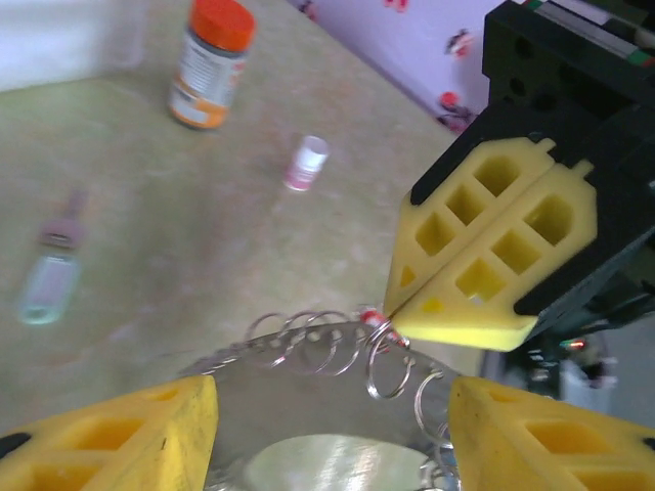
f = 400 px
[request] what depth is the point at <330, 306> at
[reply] About 14 inches.
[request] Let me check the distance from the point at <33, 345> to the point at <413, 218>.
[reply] About 9 inches.
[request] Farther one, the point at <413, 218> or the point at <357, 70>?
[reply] The point at <357, 70>.
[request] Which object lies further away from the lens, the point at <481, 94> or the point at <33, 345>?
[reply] The point at <481, 94>.
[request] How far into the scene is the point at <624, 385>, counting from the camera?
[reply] About 19 inches.
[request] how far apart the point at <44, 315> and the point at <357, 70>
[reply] About 22 inches.
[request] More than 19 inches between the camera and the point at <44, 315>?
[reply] No.
